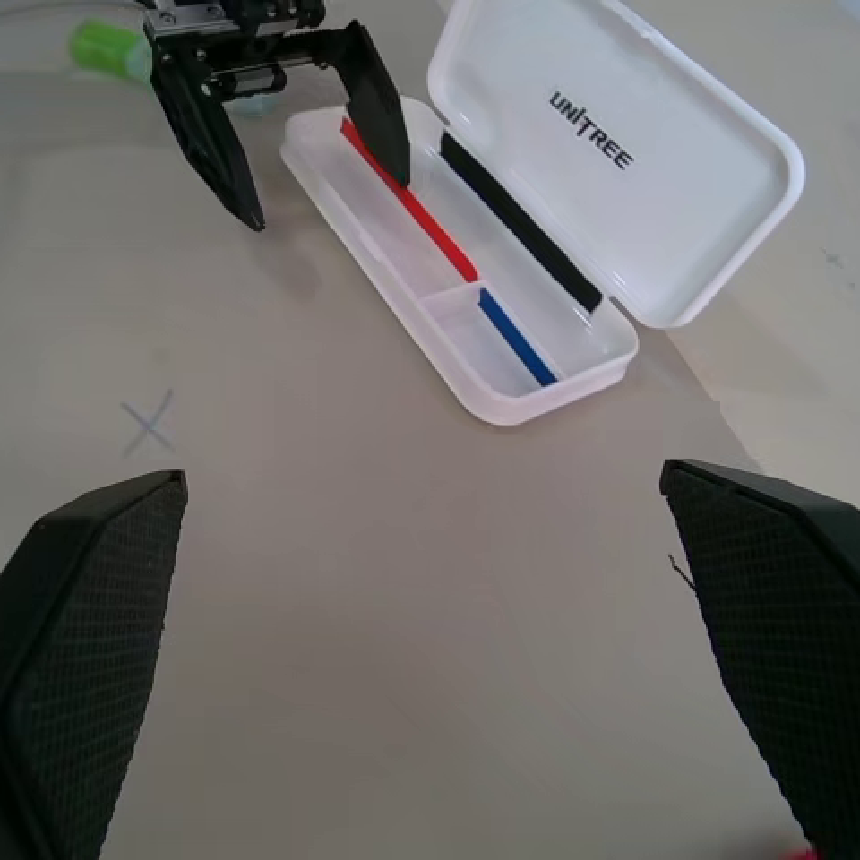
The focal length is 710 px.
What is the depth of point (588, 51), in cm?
29.2
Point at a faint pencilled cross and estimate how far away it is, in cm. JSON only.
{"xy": [147, 421], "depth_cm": 24.1}
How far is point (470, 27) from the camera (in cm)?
33.3
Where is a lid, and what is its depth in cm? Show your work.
Location: (653, 174)
Edge pixels: (532, 217), (672, 44)
Size in the image = √((672 - 532)² + (217 - 44)²) = 223 px
Real size ≈ 9.0 cm
Depth = focal length · real size / size in the image = 710 · 9.0 / 223 = 28.7 cm
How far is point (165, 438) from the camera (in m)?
0.238
